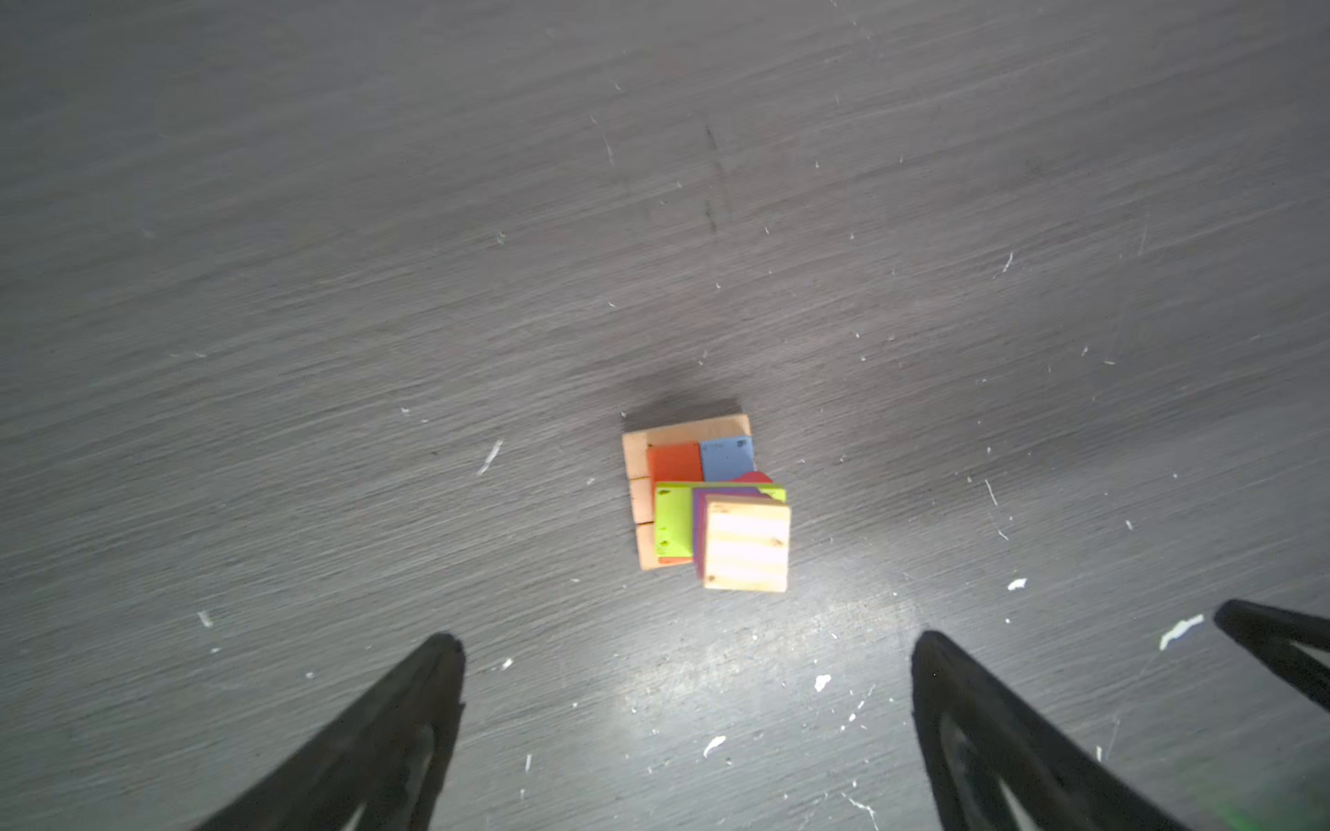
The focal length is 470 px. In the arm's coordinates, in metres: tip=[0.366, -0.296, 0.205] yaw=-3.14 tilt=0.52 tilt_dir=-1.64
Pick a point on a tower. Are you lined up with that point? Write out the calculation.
Tower: pixel (708, 503)
Going straight down, the gripper lands at: (663, 533)
Error right in the picture ≈ 0.015 m
Error up in the picture ≈ 0.019 m
Picture right, in the arm's axes = (cos(yaw), sin(yaw)) = (cos(-3.14), sin(-3.14)) = (-1.000, -0.002)
Picture up, in the arm's axes = (-sin(yaw), cos(yaw)) = (0.002, -1.000)
Move = error right × picture right + error up × picture up = 0.015 × (-1.000, -0.002) + 0.019 × (0.002, -1.000) = (-0.015, -0.019) m
Goal = tip + move = (0.366, -0.296) + (-0.015, -0.019) = (0.351, -0.315) m
Length of the move = √((-0.015)² + (-0.019)²) = 0.024 m
Lined up (within 0.02 m)? 0.024 ≥ 0.02, so no
